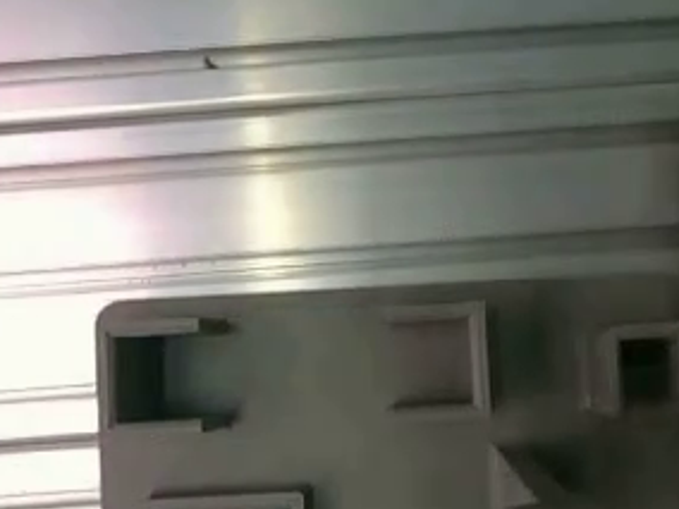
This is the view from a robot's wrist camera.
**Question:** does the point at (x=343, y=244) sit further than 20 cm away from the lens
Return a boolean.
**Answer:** True

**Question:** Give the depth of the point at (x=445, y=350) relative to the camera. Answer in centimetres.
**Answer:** 34.1 cm

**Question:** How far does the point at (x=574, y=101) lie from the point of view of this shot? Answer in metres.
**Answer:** 0.352 m

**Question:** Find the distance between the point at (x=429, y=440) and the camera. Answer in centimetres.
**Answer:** 34.0 cm

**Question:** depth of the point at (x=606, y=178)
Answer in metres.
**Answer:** 0.348 m

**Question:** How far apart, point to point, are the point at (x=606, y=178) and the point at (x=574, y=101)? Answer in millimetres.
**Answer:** 31 mm

